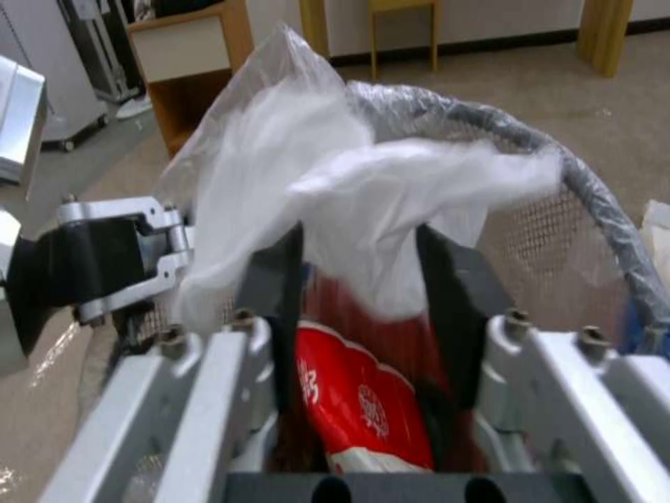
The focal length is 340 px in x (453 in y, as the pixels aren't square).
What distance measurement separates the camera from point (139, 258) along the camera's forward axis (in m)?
0.165

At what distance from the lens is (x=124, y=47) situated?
222.4 cm

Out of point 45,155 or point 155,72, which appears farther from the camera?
point 45,155

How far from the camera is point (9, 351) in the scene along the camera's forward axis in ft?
0.431

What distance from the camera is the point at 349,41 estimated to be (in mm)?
2017

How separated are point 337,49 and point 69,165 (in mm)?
1519

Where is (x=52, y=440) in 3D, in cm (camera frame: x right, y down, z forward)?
(-59.8, 30.2, 71.5)

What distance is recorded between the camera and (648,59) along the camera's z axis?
1.496 meters

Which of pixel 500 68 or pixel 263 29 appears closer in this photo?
pixel 500 68

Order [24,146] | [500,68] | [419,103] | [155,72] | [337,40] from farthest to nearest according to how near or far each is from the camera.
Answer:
[337,40], [500,68], [155,72], [419,103], [24,146]

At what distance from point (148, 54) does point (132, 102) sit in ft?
3.597

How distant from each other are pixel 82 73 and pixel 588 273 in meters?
2.438

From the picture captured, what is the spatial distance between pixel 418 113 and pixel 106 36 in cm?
261.0

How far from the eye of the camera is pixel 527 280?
17.4 cm

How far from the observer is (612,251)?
129mm

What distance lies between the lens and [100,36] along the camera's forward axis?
2101 millimetres

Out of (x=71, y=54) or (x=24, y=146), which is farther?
(x=71, y=54)

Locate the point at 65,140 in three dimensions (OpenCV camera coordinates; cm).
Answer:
(-144.5, -44.4, 181.3)

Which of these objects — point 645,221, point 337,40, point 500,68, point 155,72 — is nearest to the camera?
point 645,221

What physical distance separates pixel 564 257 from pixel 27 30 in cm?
230.5

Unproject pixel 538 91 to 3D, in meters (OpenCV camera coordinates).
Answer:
(0.876, -0.513, 1.455)

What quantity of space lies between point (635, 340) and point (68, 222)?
22.1cm

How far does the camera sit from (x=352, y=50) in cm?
203.6
